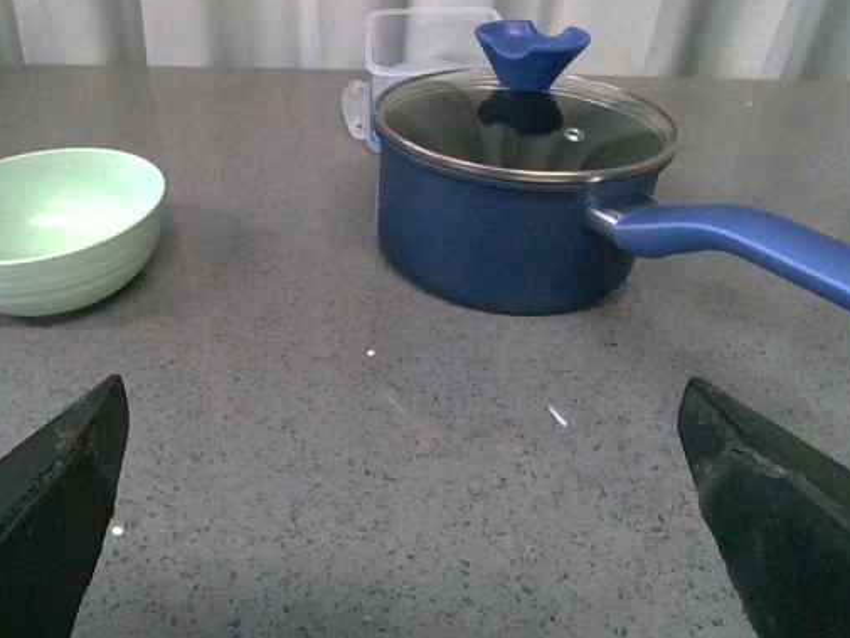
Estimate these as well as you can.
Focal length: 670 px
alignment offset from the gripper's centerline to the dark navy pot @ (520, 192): Right 3.2 in, down 2.8 in
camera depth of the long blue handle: 10.3 in
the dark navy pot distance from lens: 12.8 in
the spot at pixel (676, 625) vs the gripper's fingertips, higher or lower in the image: Lower
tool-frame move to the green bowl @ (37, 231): Left 7.8 in, down 5.3 in, forward 11.6 in
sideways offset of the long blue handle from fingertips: Right 6.1 in
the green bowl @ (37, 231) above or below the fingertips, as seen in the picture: Above
